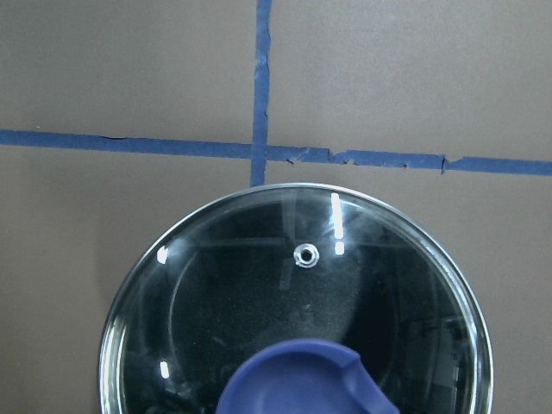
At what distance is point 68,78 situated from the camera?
10.40 inches

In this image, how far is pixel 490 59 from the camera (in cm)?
27.6

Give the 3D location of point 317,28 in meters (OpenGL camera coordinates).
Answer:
(0.028, 0.122, -0.271)

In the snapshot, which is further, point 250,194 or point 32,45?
point 32,45

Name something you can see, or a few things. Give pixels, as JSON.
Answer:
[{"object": "glass lid", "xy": [259, 285]}]

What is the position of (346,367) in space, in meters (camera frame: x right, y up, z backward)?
(0.026, -0.059, -0.149)

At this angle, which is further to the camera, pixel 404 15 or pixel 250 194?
pixel 404 15

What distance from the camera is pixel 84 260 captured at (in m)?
0.263

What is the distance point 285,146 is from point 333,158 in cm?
3.3

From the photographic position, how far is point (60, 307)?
0.262 meters

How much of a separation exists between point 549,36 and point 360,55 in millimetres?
135

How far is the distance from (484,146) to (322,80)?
0.395ft

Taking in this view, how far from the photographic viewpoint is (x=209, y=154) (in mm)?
268

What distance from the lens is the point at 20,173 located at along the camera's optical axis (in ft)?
0.861

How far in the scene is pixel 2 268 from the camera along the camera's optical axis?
26.1cm

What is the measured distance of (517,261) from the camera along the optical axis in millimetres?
276

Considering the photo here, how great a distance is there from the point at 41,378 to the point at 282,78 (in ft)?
0.833
